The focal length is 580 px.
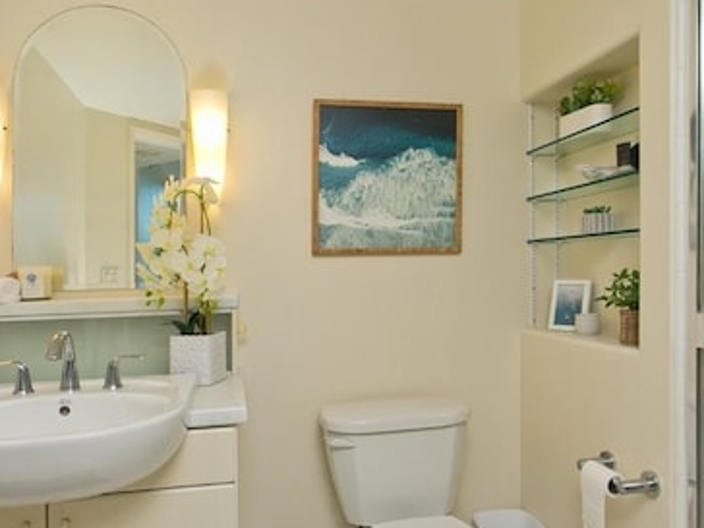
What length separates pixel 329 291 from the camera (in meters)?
1.92

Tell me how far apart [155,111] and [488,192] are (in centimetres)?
115

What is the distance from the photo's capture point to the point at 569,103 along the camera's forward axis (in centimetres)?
185

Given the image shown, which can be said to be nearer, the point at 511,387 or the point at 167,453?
the point at 167,453

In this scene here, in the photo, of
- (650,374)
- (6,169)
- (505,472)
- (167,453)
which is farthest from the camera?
(505,472)

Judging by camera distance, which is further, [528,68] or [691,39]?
[528,68]

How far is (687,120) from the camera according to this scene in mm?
1348

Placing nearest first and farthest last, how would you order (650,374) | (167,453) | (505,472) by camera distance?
(167,453), (650,374), (505,472)

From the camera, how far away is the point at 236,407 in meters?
1.34

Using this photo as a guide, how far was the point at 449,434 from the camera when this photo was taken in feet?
5.80

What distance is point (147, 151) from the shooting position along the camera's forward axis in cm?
180

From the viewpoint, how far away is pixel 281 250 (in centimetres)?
189

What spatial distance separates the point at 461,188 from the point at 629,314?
0.71 metres

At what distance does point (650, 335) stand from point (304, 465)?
44.1 inches

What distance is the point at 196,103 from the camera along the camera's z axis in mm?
1765

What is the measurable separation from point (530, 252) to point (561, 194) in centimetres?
24

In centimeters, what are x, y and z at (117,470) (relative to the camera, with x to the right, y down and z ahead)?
(-44, 39, 107)

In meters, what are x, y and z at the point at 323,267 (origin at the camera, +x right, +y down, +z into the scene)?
(-0.10, 0.01, 1.92)

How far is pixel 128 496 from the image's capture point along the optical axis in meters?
1.23

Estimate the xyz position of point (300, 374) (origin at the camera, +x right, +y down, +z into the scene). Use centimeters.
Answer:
(-17, 36, 190)

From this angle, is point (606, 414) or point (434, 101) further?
point (434, 101)

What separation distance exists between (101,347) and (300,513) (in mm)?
841

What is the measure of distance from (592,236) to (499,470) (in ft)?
2.90
